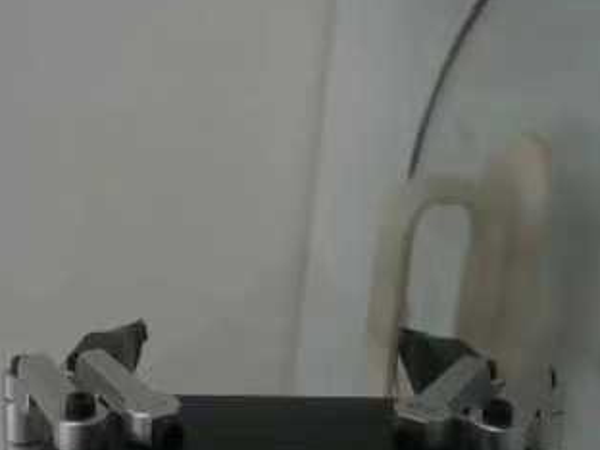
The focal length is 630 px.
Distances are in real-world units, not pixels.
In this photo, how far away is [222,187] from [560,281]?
1.186 ft

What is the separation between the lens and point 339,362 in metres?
0.470

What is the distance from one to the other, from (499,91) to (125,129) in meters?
0.343

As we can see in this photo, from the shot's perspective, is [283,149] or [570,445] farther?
[283,149]

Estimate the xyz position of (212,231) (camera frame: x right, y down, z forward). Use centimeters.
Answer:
(-7.8, 0.5, 55.5)

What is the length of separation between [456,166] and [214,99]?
0.923 feet

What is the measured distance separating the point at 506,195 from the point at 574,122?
3.5cm

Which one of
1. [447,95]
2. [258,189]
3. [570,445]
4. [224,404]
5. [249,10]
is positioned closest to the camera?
[224,404]

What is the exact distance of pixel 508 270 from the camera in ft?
0.760

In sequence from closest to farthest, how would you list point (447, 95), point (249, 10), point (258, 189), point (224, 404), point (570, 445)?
point (224, 404)
point (570, 445)
point (447, 95)
point (249, 10)
point (258, 189)

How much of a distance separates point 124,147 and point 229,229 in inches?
4.58

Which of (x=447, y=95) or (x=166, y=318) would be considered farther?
(x=166, y=318)

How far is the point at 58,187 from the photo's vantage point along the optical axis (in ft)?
1.710

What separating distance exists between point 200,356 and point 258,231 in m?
0.127

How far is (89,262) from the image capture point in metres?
0.541

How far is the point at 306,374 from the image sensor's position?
0.560 metres

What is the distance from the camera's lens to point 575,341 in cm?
21.8

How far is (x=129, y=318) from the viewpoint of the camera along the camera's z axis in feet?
1.834

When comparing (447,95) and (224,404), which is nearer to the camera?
(224,404)

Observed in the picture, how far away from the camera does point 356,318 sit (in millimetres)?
435

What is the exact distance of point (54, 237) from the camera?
0.531m

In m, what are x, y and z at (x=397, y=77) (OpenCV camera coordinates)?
(0.057, -0.088, 0.379)

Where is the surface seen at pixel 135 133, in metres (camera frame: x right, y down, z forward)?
(-0.140, -0.077, 0.523)
